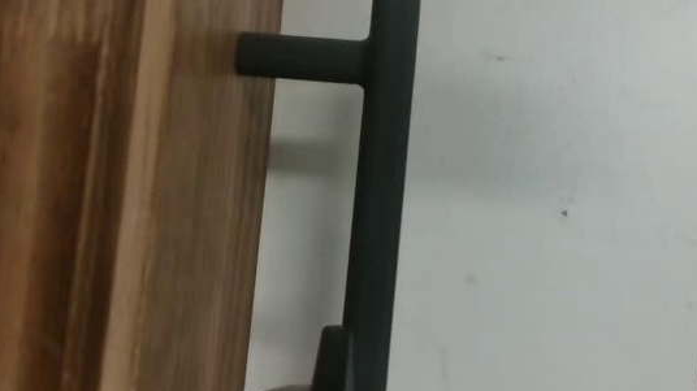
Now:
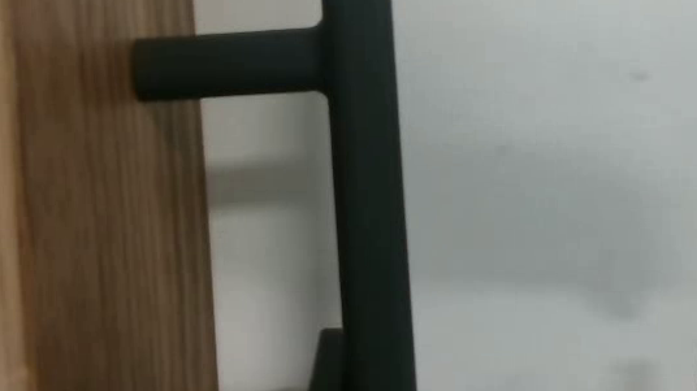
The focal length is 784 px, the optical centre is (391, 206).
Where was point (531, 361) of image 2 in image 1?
out of view
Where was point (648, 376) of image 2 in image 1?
out of view
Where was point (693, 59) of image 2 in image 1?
out of view
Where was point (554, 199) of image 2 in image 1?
out of view
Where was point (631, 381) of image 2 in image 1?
out of view
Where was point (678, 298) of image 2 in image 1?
out of view
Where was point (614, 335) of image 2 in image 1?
out of view
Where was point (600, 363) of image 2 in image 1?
out of view
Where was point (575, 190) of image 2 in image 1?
out of view
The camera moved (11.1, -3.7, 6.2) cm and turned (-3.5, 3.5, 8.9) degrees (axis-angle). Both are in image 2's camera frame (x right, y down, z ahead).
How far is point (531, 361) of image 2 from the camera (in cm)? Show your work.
Same point in image 1: out of view, so can't triangulate
Depth by eye ≈ 23.6 cm
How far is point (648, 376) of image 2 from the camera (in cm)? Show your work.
Same point in image 1: out of view, so can't triangulate
Depth by eye ≈ 23.5 cm
